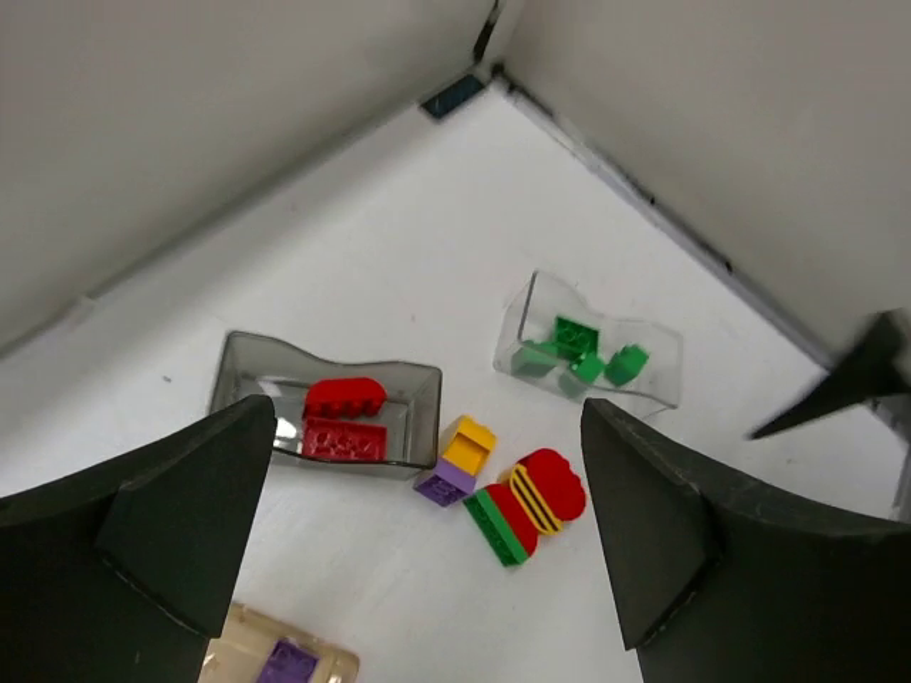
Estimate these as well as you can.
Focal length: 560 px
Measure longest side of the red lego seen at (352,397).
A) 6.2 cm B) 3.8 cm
A
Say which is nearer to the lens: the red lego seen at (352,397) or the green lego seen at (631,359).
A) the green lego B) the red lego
B
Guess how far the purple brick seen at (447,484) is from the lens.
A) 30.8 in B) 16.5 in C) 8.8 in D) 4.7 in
B
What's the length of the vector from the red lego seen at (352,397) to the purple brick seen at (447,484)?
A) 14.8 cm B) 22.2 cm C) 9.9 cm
C
